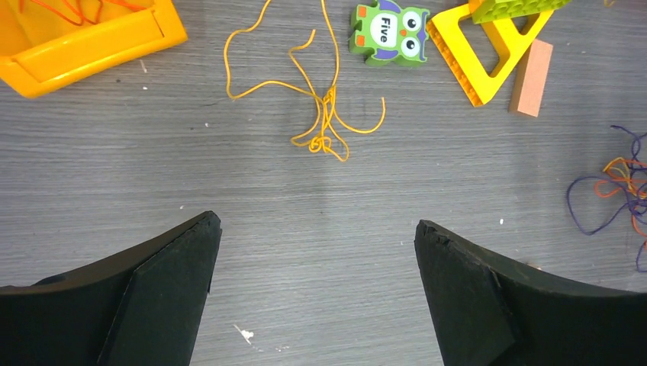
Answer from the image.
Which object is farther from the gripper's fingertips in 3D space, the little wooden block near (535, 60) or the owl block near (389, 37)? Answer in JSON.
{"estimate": "little wooden block"}
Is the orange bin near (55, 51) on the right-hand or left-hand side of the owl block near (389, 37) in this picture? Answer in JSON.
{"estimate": "left"}
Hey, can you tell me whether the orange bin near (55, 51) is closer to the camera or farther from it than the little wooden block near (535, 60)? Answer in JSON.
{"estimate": "closer"}
